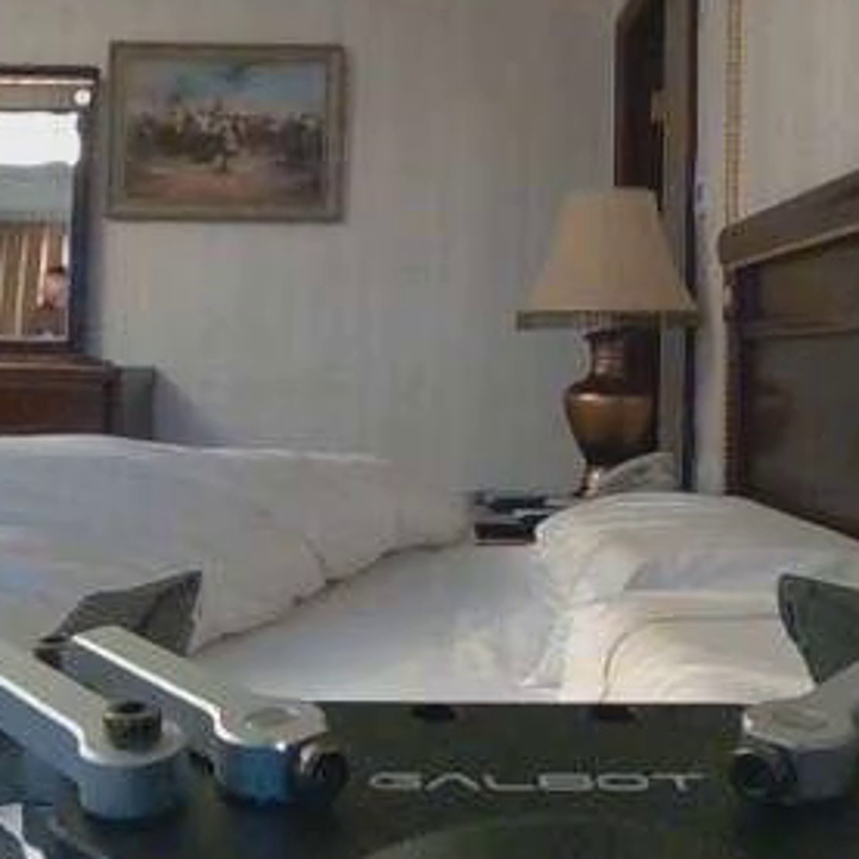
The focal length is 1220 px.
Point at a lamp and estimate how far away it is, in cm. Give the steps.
Pixel: (612, 280)
Edge pixels: (564, 199), (650, 432)
Apparent size = sqrt((650 - 564)^2 + (432 - 199)^2) = 248 px
Physical size ≈ 57.0 cm
Distance from the camera = focal length * physical size / apparent size = 1220 * 57.0 / 248 = 280.4 cm
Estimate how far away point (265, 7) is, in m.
4.09
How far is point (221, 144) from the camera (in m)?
4.07
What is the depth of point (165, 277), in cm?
404.7
